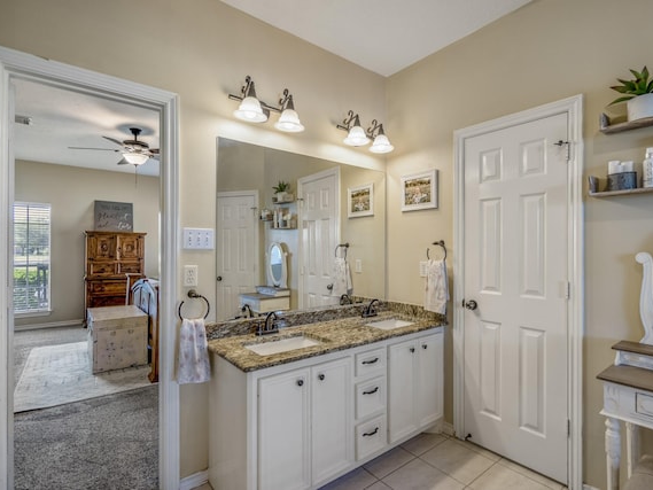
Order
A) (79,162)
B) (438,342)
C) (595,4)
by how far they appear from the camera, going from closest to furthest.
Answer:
(595,4), (438,342), (79,162)

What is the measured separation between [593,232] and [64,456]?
11.4 feet

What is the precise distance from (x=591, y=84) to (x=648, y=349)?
1.38 meters

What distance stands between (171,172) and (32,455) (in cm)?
210

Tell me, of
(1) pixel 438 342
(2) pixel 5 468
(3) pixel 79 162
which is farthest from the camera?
(3) pixel 79 162

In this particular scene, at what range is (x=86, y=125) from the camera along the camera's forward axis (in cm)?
396

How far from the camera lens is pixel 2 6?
1.50 metres

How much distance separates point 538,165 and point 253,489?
89.8 inches

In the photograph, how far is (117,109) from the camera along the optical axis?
3.45m

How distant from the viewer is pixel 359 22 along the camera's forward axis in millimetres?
2248

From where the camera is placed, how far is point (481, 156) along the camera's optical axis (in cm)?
229

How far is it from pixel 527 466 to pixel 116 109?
4452 mm

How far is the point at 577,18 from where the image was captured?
1879 millimetres

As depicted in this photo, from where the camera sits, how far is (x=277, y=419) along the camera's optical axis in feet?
5.35

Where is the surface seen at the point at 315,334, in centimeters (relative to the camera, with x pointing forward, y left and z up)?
(211, 7, -55)

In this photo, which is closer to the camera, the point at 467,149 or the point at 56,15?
the point at 56,15

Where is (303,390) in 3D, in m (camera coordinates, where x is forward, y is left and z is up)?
(1.72, 0.11, -0.72)

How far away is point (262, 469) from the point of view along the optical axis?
1.59 m

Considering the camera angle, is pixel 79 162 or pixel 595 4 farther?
pixel 79 162

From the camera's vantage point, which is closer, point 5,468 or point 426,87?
point 5,468

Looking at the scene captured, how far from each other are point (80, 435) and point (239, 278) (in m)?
1.75

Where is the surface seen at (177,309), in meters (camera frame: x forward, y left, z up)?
(1.90, 0.81, -0.35)

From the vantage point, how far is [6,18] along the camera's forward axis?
1.51m
